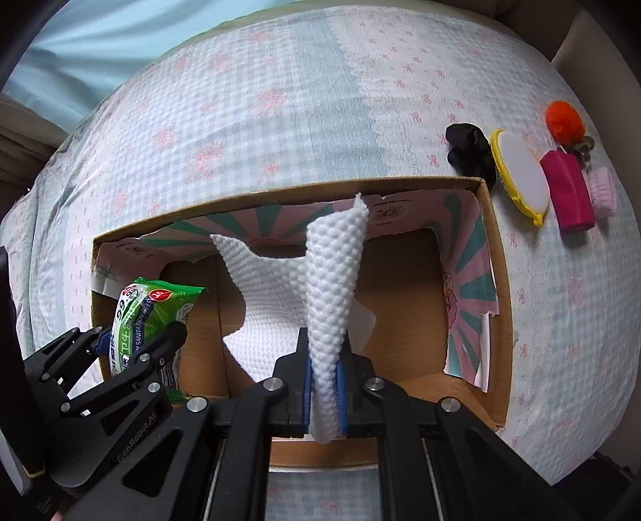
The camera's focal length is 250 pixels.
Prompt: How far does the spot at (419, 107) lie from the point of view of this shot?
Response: 0.228 m

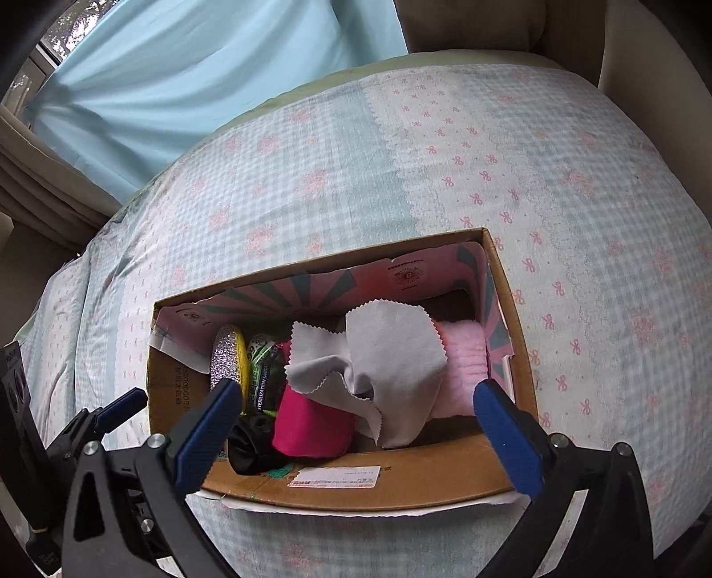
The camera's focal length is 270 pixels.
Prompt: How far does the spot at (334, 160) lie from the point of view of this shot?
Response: 0.355 m

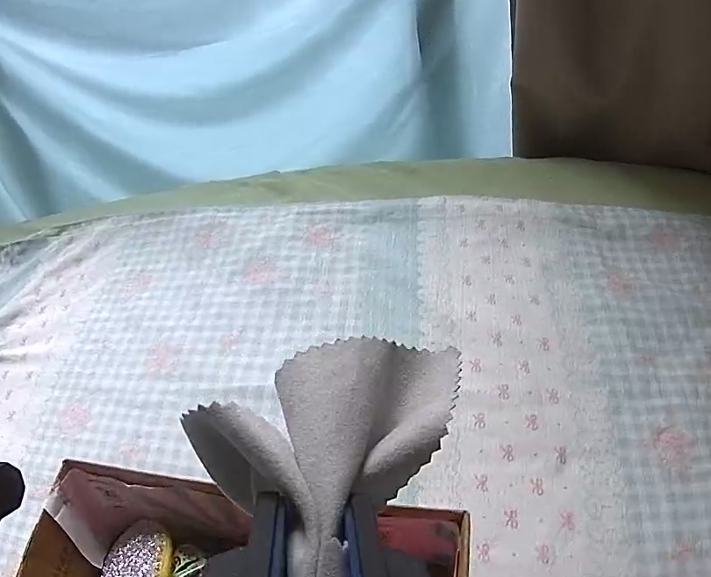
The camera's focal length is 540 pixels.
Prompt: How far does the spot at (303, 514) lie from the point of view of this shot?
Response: 0.105 m

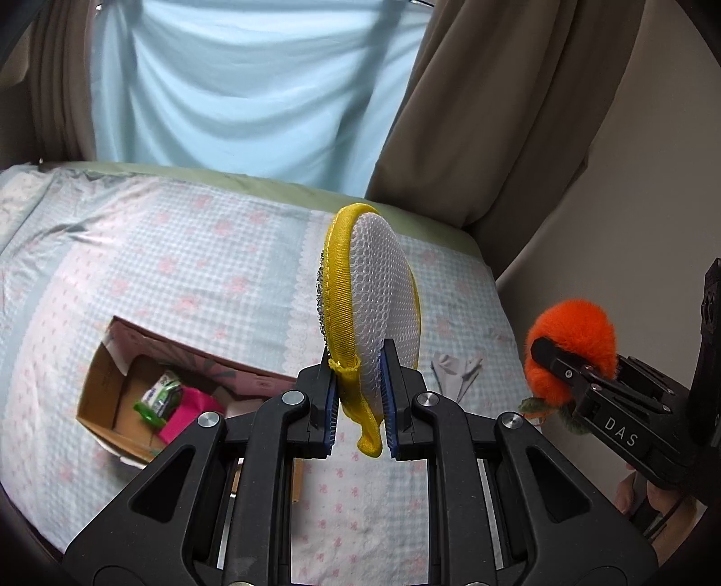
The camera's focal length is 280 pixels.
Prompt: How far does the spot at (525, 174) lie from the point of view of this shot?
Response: 0.696 m

